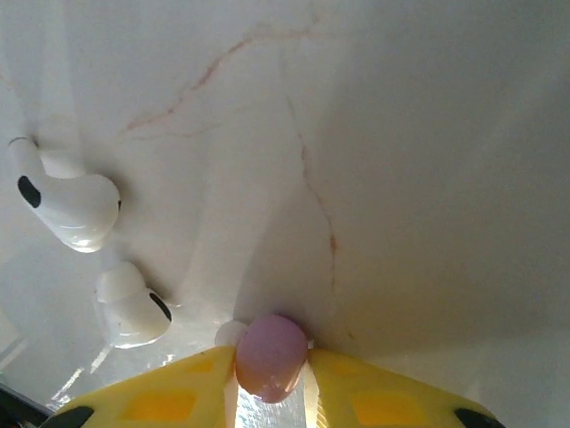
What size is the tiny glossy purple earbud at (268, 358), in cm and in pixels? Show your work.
Real size: about 1.7 cm
Edges: (251, 394), (288, 319)
Size in the image = sqrt((288 - 251)^2 + (394 - 319)^2) = 84 px
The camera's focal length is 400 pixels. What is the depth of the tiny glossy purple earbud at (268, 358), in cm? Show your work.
Distance from the camera = focal length * real size / size in the image = 400 * 1.7 / 84 = 8.1 cm
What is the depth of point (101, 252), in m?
0.109
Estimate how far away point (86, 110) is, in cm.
7.7
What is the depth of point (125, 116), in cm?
7.3
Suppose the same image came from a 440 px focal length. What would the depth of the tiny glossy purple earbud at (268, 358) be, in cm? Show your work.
Distance from the camera = focal length * real size / size in the image = 440 * 1.7 / 84 = 8.9 cm
